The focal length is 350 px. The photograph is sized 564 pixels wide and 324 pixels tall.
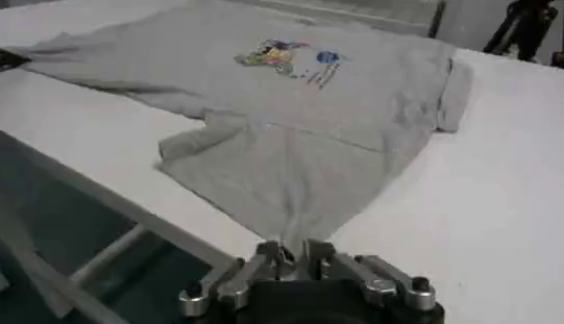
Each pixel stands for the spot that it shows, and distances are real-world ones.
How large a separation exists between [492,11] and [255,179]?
127.0 centimetres

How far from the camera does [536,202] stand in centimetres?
28.3

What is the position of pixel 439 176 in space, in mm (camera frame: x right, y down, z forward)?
(141, 13, 305)

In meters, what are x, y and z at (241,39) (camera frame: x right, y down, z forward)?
(-0.066, -0.198, 0.567)

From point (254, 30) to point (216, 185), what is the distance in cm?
41.0

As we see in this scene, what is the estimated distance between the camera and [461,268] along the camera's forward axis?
224 mm

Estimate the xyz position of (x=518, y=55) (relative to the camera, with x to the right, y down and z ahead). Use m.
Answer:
(0.636, -0.285, 0.923)

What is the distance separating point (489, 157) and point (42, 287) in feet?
3.343

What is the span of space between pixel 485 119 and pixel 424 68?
147 mm

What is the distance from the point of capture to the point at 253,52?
52.3cm

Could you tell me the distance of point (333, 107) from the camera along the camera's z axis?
397 millimetres

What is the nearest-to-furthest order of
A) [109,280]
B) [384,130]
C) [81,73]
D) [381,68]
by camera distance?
[384,130], [81,73], [381,68], [109,280]

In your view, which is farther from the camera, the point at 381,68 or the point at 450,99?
the point at 381,68

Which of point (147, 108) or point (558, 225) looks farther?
point (147, 108)

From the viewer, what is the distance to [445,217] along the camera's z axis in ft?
0.866

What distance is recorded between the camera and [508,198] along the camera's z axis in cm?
28.6

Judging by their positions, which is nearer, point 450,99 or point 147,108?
point 147,108

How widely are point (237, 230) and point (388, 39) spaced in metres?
0.508

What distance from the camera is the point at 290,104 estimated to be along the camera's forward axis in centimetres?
39.9

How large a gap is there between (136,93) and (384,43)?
0.412 m

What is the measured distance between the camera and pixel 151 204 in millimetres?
258

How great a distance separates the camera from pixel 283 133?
0.348 metres

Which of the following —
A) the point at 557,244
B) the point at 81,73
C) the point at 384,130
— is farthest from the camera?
the point at 81,73
